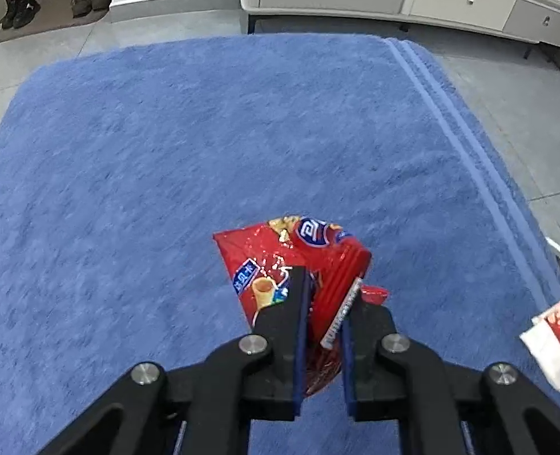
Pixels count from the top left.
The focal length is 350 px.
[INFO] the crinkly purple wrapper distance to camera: not in this picture
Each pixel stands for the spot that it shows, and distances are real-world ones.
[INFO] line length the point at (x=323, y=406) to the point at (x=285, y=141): 0.24 metres
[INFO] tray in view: N
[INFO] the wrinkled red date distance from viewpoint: not visible
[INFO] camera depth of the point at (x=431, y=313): 0.26 metres
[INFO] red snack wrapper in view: Y
